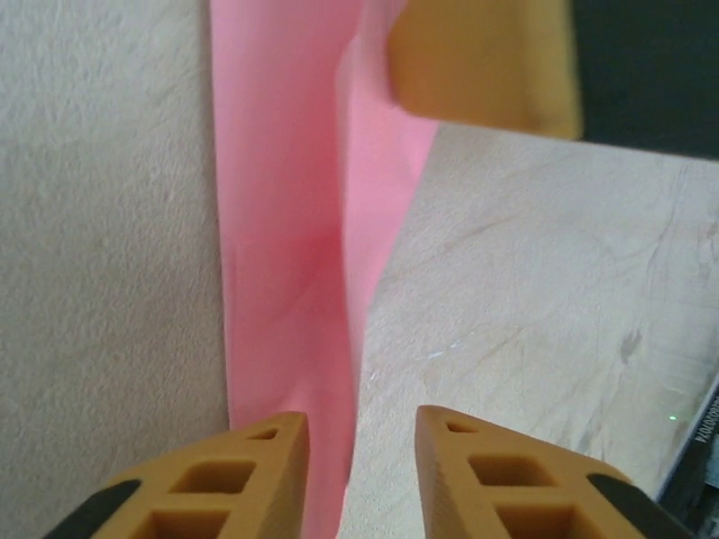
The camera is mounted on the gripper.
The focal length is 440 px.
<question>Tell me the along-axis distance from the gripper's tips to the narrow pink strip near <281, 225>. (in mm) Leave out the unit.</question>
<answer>25</answer>
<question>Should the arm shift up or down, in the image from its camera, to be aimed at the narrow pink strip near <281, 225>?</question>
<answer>up</answer>
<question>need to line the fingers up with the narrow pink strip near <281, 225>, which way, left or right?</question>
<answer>left</answer>
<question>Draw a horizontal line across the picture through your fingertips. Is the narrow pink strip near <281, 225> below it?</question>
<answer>no</answer>
